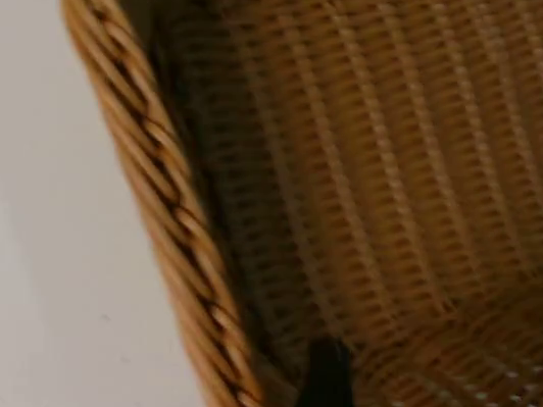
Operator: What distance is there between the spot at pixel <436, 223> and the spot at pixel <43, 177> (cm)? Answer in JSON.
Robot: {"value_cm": 14.4}
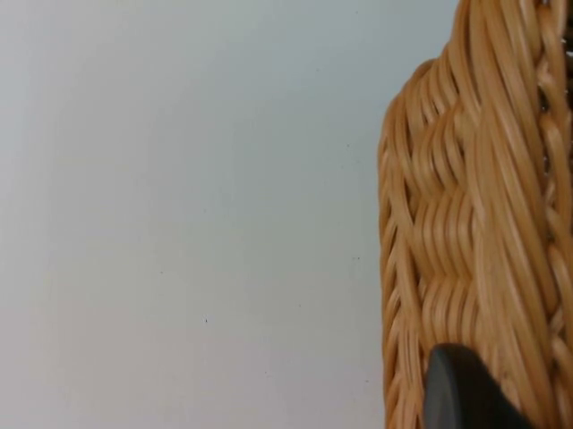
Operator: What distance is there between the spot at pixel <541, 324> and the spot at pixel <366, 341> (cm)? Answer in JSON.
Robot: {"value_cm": 17.5}
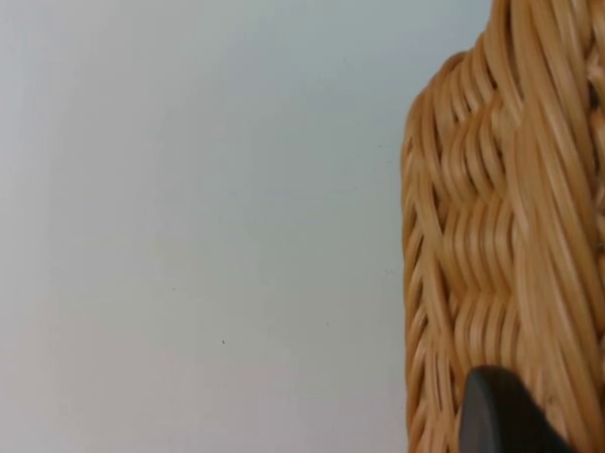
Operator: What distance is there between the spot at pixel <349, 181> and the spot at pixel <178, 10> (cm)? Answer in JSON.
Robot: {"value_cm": 11.1}
